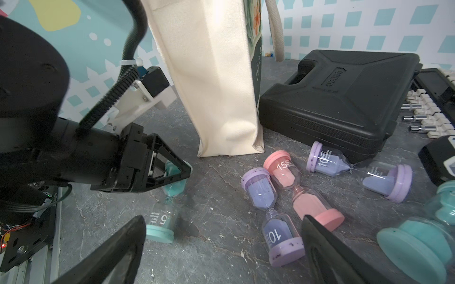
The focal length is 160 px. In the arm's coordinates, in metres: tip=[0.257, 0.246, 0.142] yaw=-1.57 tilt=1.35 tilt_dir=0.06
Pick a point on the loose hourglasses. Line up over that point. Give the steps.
Loose hourglasses: pixel (270, 213)
Where the gripper would land: (252, 281)
Gap right in the image ≈ 0.033 m
Gap up in the image ≈ 0.052 m
Image right, in the arm's axes = (cos(yaw), sin(yaw)) = (cos(-1.57), sin(-1.57)) = (0.001, -1.000)
Image up, in the arm's axes = (-sin(yaw), cos(yaw)) = (1.000, 0.001)
Move = gap right × image right + gap up × image up = 0.033 × (0.001, -1.000) + 0.052 × (1.000, 0.001) = (0.052, -0.033) m
Goal = tip + move = (0.257, 0.246) + (0.052, -0.033) = (0.309, 0.213) m
Length of the move = √(0.052² + (-0.033)²) = 0.062 m
Lined up to begin with (within 0.02 m)? 0.062 ≥ 0.02, so no
